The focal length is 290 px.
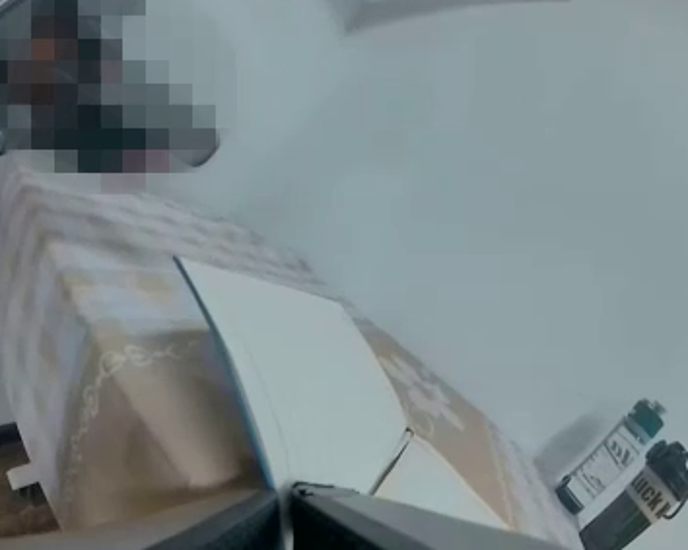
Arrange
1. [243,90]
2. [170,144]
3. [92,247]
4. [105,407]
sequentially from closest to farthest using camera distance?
[105,407] < [170,144] < [92,247] < [243,90]

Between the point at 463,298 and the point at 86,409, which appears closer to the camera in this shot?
the point at 86,409

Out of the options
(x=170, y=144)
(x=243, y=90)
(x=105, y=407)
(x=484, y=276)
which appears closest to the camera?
(x=105, y=407)

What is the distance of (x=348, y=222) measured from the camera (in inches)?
29.61

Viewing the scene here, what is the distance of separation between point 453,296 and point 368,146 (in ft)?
1.402

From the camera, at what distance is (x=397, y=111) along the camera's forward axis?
29.72 inches

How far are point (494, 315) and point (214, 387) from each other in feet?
1.994

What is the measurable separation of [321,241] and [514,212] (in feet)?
1.481

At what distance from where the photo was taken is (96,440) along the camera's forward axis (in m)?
0.116

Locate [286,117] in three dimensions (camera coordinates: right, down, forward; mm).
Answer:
(-154, -477, 851)

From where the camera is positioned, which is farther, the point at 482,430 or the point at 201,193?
the point at 201,193

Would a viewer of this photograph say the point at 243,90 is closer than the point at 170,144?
No

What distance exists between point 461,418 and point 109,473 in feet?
1.627

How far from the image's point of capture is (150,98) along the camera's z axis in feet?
0.432

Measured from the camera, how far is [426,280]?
67.0 cm

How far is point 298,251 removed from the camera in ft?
2.571

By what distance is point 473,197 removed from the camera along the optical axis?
66.4 cm

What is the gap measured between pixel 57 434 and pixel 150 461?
0.142m

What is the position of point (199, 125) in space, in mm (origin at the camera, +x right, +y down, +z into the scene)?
(-82, -94, 159)

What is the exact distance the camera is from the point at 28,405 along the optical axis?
6.58 inches

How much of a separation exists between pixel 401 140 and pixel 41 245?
0.752m

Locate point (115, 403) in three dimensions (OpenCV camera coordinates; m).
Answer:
(-0.118, 0.063, 0.113)

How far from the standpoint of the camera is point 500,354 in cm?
59.8
